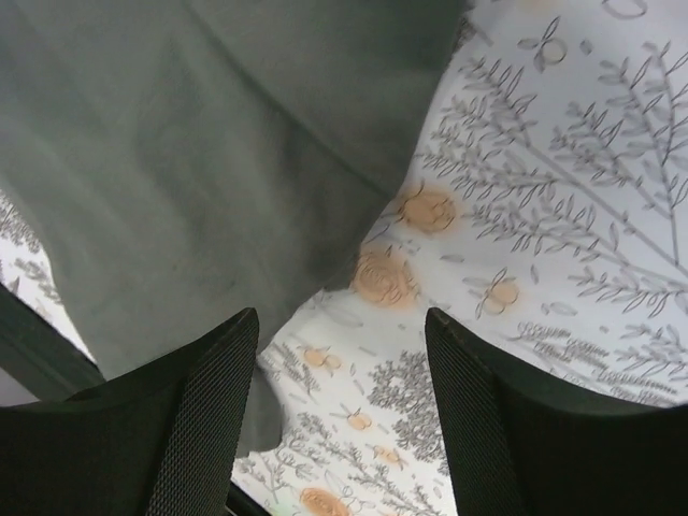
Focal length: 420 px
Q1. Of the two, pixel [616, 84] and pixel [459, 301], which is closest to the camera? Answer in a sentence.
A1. Pixel [616, 84] sits closer.

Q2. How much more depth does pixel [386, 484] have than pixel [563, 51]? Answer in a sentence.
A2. My estimate is 13.5 cm.

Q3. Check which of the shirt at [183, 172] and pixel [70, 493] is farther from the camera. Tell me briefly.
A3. Probably the shirt at [183, 172].

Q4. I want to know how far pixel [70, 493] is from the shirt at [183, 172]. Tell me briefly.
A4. Close to 13.9 cm.

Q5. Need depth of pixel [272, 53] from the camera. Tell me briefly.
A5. Somewhere near 13.3 cm.

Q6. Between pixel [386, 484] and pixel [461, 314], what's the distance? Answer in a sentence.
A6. The distance is about 14.1 cm.

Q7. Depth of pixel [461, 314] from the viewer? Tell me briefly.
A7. About 17.8 cm.

